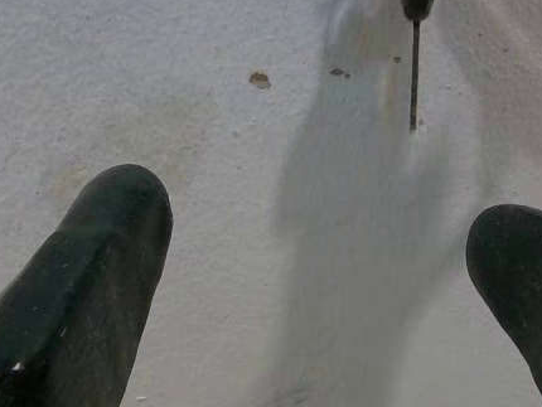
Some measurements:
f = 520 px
Tell me the distance from the viewpoint to pixel (383, 42). Answer in centimeters. Just the number. 21.4
How far into the scene is pixel (192, 252), counting from the camera in centimeters? Just the number. 24.1
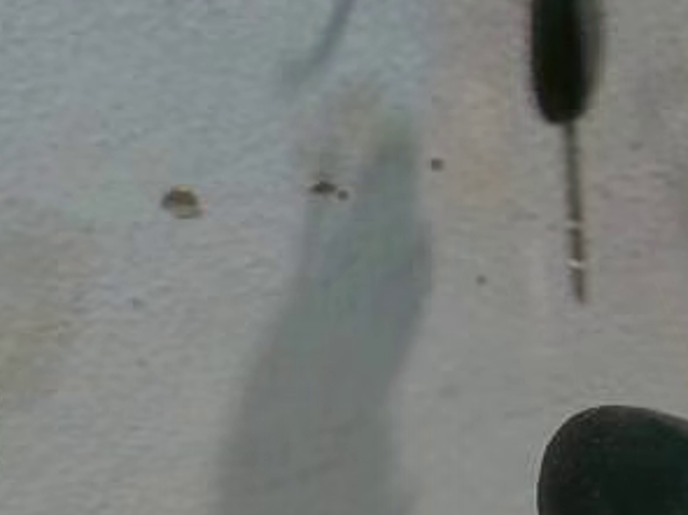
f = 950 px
Tell me the distance from the viewpoint to pixel (488, 178). Answer in centimeters. Just the number. 23.5
How far into the scene is pixel (103, 215), counting from the camera in centimeters? Just the number. 20.6
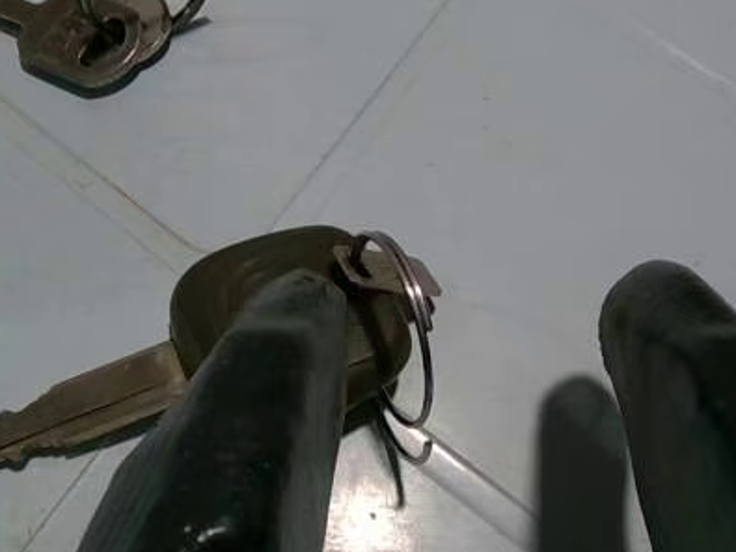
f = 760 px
Tell me the distance from the viewpoint to the black-headed key at (213, 286). Answer in centimeters. Just the number. 11.2
How far into the scene is pixel (131, 284), counting from the camera in centimeters? Just the number. 12.1
